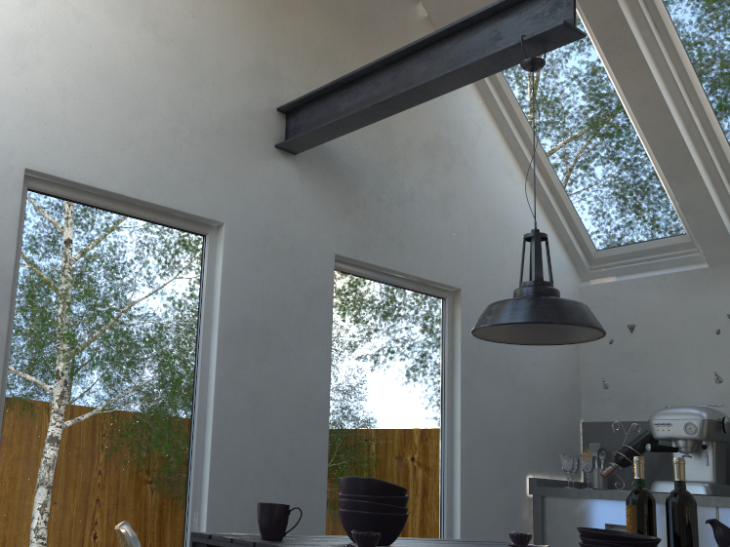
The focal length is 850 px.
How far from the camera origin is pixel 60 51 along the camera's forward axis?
3.44m

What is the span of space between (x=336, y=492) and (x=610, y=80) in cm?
279

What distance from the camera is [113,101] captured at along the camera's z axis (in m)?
3.58

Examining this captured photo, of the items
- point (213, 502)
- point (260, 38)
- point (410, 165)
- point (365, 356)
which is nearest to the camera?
point (213, 502)

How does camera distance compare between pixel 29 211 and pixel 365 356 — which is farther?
pixel 365 356

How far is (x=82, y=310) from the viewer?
3419 mm

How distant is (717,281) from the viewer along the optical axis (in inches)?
208

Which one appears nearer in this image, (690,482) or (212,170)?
(212,170)

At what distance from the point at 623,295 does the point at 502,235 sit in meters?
0.89

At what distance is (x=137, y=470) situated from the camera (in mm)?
3481

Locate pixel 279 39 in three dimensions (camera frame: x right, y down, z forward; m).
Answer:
(-0.42, -1.18, 4.35)

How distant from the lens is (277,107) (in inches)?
168

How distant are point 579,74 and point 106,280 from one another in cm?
308

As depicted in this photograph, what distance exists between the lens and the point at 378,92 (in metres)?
3.83

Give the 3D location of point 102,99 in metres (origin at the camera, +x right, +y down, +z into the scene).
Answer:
(-1.11, -0.75, 3.55)

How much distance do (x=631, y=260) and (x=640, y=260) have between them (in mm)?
54

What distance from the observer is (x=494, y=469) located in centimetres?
501

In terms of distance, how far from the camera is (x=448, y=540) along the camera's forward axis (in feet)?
11.3

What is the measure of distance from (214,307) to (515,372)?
7.13 feet

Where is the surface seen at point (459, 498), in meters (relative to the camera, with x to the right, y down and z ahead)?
(0.49, 1.23, 4.77)

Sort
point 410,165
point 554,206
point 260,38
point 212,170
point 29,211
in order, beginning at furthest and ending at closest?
point 554,206, point 410,165, point 260,38, point 212,170, point 29,211

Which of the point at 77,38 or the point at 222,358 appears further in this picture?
the point at 222,358

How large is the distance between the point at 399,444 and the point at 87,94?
2402 millimetres
